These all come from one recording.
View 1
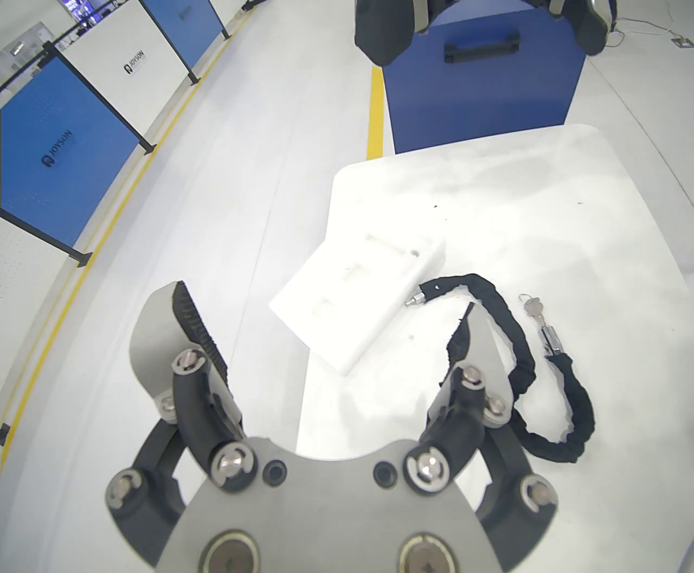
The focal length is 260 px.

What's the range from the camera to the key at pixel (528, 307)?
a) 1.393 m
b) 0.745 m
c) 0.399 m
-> c)
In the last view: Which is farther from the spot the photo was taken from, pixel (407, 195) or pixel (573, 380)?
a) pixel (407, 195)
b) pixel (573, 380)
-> a)
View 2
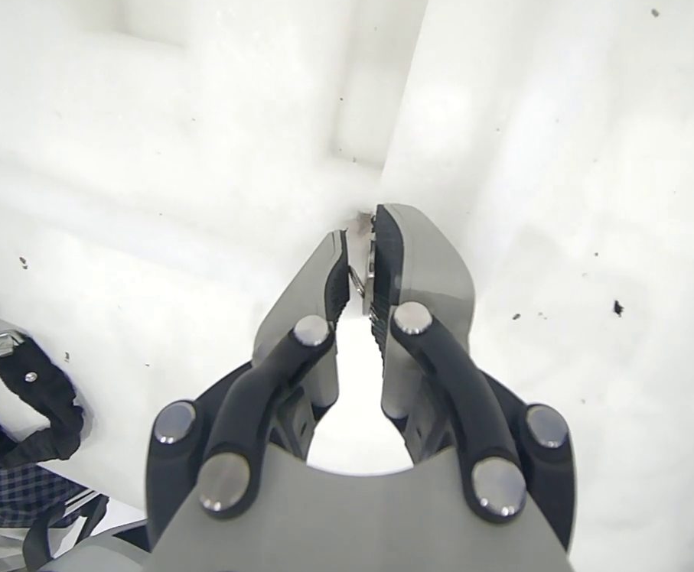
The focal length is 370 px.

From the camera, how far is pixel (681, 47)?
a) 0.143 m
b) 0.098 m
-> b)
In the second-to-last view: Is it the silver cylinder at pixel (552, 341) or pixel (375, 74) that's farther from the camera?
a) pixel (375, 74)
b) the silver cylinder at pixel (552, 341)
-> a)
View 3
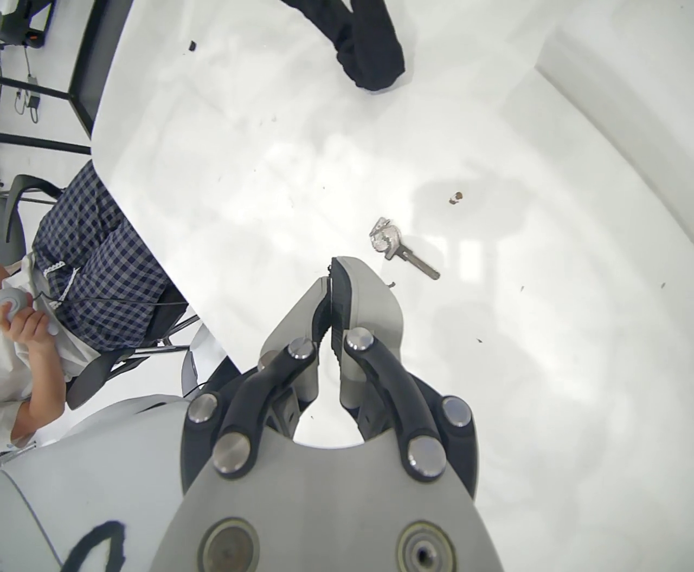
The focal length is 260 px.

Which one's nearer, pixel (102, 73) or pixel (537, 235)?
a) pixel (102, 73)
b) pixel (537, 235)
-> b)
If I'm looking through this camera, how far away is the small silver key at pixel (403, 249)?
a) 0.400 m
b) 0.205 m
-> b)
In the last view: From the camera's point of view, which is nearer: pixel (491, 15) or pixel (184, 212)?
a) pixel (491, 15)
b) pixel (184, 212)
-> a)
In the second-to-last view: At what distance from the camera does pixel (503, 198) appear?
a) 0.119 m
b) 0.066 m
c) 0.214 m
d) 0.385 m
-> a)
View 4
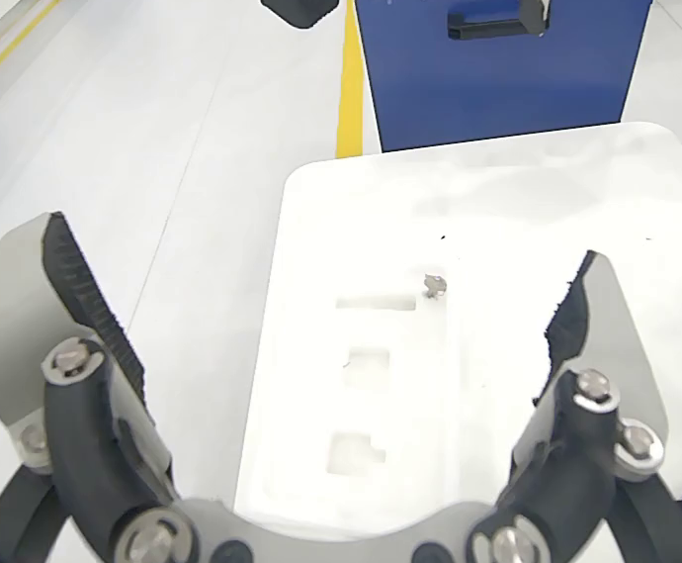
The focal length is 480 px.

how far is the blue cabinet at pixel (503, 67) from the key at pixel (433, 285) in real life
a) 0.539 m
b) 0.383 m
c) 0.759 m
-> b)
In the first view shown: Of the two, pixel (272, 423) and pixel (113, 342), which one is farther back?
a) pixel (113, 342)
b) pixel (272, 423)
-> a)
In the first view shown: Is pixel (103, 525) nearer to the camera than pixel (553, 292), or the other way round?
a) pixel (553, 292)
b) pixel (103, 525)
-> a)
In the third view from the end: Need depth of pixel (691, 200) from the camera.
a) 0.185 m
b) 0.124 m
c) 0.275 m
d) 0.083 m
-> b)
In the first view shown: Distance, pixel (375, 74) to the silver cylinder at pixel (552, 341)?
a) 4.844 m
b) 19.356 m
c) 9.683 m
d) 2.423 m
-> d)
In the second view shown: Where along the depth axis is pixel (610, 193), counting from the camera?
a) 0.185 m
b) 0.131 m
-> b)
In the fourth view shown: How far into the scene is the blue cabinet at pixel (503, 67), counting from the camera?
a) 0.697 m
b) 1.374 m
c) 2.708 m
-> a)
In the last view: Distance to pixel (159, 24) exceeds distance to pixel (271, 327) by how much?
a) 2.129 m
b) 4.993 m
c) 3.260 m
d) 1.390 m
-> a)
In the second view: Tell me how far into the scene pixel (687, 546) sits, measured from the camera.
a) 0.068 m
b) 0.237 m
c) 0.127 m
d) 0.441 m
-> b)
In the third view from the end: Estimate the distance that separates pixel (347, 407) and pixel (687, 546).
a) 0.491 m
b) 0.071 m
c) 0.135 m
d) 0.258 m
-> d)
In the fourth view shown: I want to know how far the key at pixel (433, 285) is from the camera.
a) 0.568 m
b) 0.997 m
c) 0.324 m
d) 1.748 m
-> a)
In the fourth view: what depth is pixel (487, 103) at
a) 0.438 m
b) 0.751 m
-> b)
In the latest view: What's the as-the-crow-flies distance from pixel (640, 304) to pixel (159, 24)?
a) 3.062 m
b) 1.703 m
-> a)
